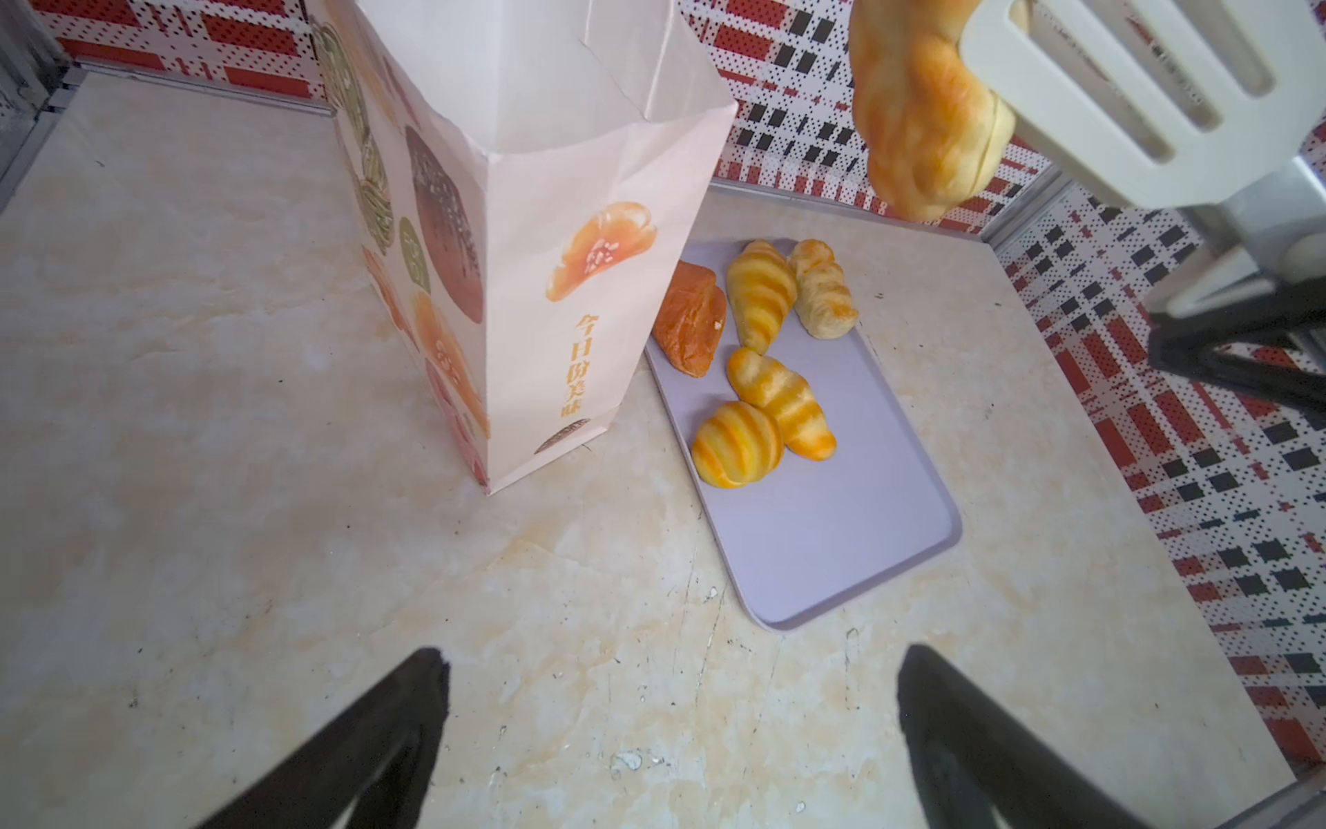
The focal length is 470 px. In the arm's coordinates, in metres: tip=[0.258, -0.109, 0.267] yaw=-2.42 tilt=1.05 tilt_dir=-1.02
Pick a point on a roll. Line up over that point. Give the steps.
Roll: at (926, 122)
Spot straight below the gripper: (553, 711)
Error right in the picture ≈ 0.074 m
Error up in the picture ≈ 0.148 m
Picture right, in the arm's axes = (cos(yaw), sin(yaw)) = (cos(-2.42), sin(-2.42)) = (-0.751, -0.661)
Picture up, in the arm's axes = (-sin(yaw), cos(yaw)) = (0.661, -0.751)
Move = error right · picture right + error up · picture up = 0.074 · (-0.751, -0.661) + 0.148 · (0.661, -0.751) = (0.042, -0.160) m
Target = tip + move = (0.258, -0.109) + (0.042, -0.160) = (0.300, -0.269) m
Length of the move = √(0.042² + (-0.160)²) = 0.165 m
Already lined up (within 0.02 m)? 0.165 ≥ 0.02, so no
